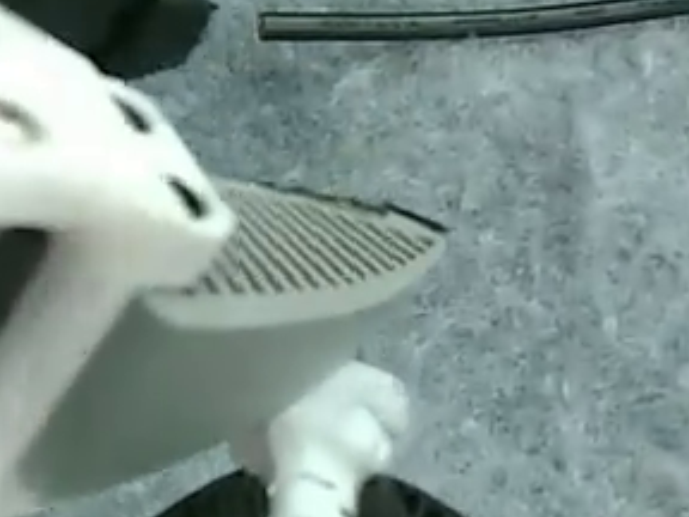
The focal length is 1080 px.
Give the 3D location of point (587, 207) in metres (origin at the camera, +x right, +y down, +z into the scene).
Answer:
(0.057, -0.012, 0.251)

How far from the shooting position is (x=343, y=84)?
25.8cm

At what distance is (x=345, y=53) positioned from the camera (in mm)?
259

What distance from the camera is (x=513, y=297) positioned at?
0.804 feet

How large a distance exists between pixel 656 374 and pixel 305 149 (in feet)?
0.312

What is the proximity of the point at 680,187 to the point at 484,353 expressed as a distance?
6.2 centimetres

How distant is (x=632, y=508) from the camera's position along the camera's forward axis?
0.759ft

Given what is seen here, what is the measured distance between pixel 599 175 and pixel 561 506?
78 mm

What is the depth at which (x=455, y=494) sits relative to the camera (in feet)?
0.763

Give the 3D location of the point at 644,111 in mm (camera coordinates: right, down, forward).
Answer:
(72, -35, 258)

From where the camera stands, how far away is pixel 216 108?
25.3 cm

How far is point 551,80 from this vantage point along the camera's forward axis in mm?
260

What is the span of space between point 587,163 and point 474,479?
7.9 centimetres

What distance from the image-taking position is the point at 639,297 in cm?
24.5

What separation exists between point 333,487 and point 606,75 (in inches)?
6.63

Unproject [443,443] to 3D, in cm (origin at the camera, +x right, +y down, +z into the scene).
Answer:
(2.2, 4.1, 23.5)

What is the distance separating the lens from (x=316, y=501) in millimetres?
119
